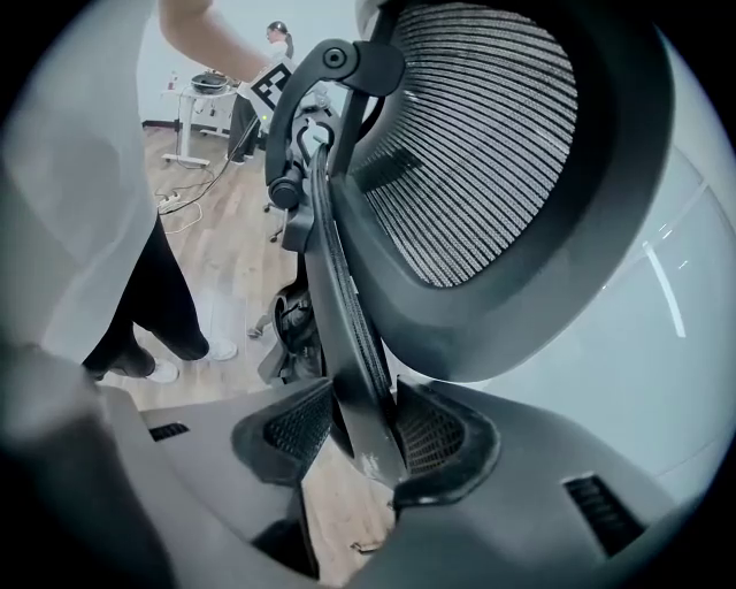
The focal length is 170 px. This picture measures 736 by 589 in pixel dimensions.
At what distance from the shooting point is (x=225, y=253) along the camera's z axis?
0.928m

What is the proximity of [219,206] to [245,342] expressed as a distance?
108.2 cm

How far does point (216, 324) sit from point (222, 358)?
180 mm

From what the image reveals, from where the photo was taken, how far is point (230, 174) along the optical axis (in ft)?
3.987

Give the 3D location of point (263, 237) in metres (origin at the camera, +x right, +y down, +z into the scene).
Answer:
(-0.782, -0.407, 1.160)

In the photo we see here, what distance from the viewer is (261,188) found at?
4.493 feet

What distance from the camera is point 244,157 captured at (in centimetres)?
135.3

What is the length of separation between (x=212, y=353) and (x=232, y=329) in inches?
6.60

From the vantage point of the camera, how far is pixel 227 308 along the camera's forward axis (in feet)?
2.647

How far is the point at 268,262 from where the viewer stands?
3.590 feet

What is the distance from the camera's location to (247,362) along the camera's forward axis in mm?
757

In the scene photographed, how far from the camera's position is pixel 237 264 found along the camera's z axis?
950 millimetres

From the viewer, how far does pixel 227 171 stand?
1.203 meters

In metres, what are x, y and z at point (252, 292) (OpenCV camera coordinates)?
(-0.701, 0.007, 0.940)

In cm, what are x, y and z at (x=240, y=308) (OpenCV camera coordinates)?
(-72.3, 9.8, 85.8)
